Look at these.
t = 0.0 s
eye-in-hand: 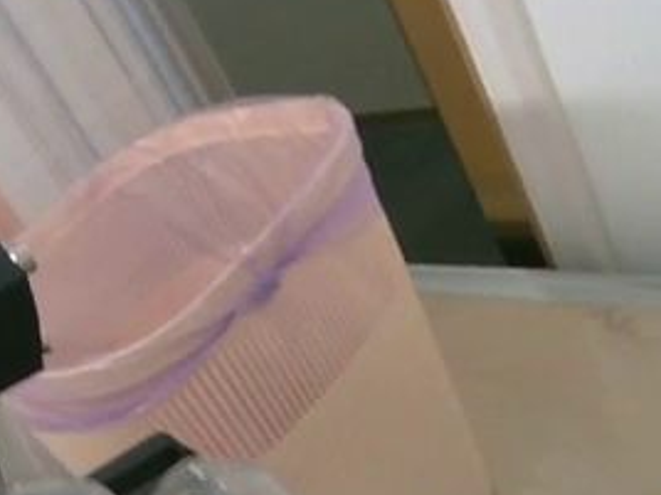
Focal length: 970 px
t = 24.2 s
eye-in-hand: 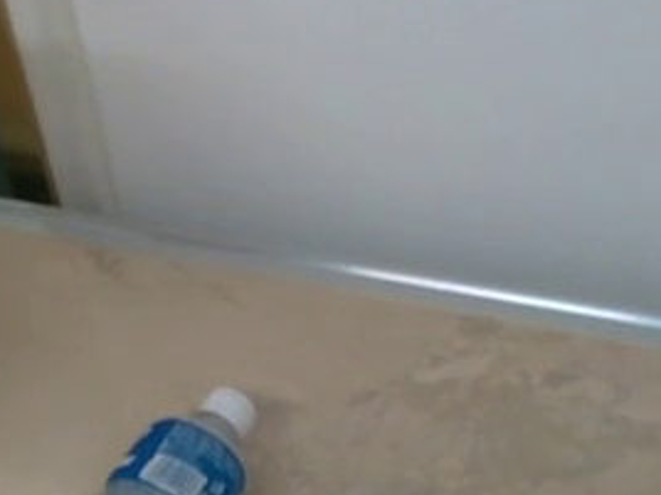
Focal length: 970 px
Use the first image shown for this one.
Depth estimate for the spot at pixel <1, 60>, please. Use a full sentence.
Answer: Measured from the camera, the spot at pixel <1, 60> is 82.6 cm away.
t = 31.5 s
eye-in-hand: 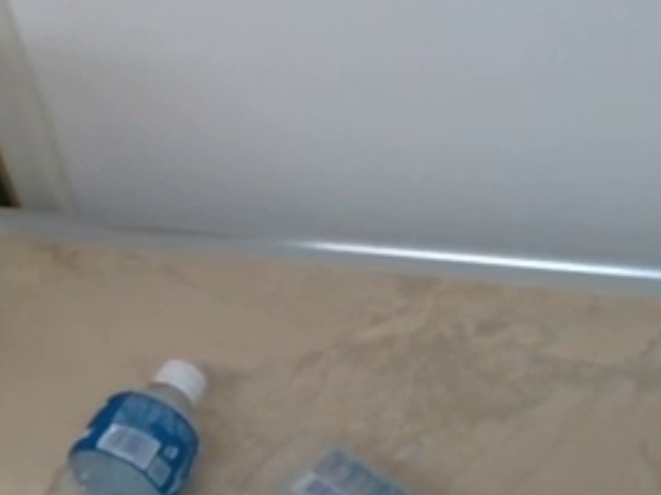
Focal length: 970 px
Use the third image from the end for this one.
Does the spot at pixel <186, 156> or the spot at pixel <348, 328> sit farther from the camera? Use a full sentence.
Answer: Comparing the spot at pixel <348, 328> and the spot at pixel <186, 156>, the more distant object is the spot at pixel <186, 156>.
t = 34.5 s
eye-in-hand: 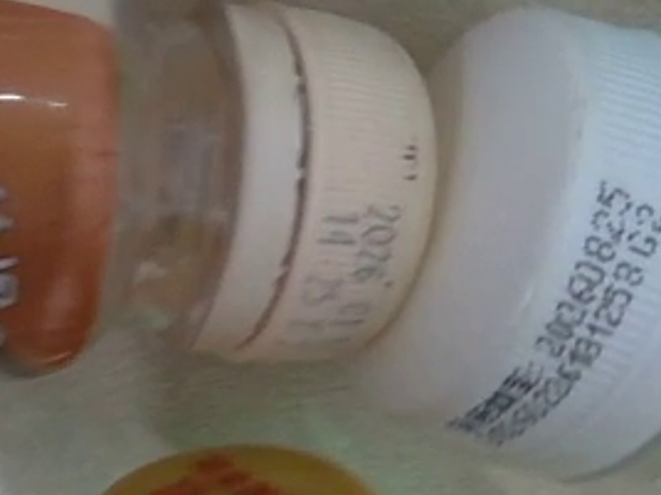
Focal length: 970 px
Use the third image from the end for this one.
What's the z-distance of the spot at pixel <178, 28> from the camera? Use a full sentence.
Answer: The distance from the camera to the spot at pixel <178, 28> is 73.0 cm.
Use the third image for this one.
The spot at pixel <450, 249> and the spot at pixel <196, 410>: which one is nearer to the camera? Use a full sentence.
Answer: Comparing how far the spot at pixel <450, 249> and the spot at pixel <196, 410> are from the camera, the nearer is the spot at pixel <196, 410>.
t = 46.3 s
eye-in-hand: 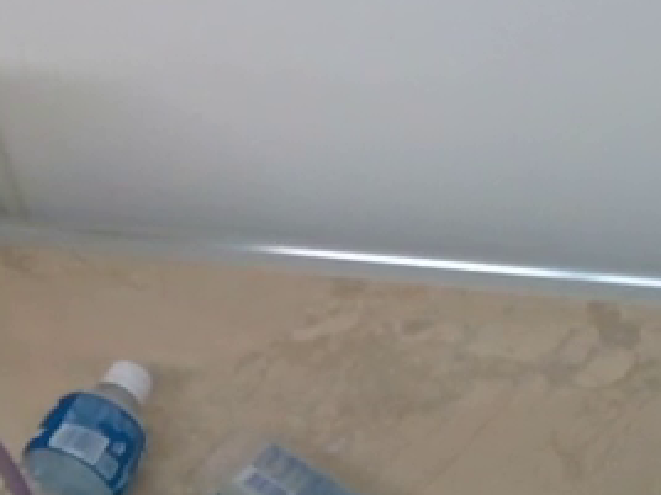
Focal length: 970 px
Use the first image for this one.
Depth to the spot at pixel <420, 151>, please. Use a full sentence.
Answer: The spot at pixel <420, 151> has a depth from the camera of 287.4 cm.
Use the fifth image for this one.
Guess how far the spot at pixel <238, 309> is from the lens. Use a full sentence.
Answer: The range from the camera to the spot at pixel <238, 309> is 70.2 cm.
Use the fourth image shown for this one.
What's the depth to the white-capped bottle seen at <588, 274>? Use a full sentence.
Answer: The distance between the camera and the white-capped bottle seen at <588, 274> comes out to 7.4 cm.
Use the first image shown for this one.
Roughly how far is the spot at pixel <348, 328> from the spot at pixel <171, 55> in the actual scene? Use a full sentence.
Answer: Going straight from the spot at pixel <348, 328> to the spot at pixel <171, 55> covers 47.8 cm.
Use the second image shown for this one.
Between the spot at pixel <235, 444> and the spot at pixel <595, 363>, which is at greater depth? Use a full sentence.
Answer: Ranking the spot at pixel <235, 444> and the spot at pixel <595, 363> by depth, the farther comes out as the spot at pixel <595, 363>.
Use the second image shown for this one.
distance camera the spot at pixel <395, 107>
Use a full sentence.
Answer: From the lens, the spot at pixel <395, 107> is about 70.2 cm away.
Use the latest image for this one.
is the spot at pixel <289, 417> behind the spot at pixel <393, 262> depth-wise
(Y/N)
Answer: N
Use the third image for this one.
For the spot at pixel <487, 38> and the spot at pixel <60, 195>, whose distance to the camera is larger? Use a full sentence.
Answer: Out of the spot at pixel <487, 38> and the spot at pixel <60, 195>, the one further from the camera is the spot at pixel <60, 195>.
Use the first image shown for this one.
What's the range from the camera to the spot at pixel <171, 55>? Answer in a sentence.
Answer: The distance between the camera and the spot at pixel <171, 55> comes out to 93.1 cm.
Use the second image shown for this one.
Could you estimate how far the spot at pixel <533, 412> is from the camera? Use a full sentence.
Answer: The distance from the camera to the spot at pixel <533, 412> is 58.2 cm.
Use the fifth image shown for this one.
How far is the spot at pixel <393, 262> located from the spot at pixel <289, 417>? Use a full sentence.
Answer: From the spot at pixel <393, 262> to the spot at pixel <289, 417> it is 16.3 cm.
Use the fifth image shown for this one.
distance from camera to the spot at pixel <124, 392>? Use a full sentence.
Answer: Measured from the camera, the spot at pixel <124, 392> is 58.1 cm away.
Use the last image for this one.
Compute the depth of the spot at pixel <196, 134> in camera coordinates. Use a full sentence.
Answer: The range from the camera to the spot at pixel <196, 134> is 79.8 cm.
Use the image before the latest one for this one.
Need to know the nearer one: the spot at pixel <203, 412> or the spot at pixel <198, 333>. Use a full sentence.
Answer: Of the spot at pixel <198, 333> and the spot at pixel <203, 412>, the one nearer the lens is the spot at pixel <198, 333>.
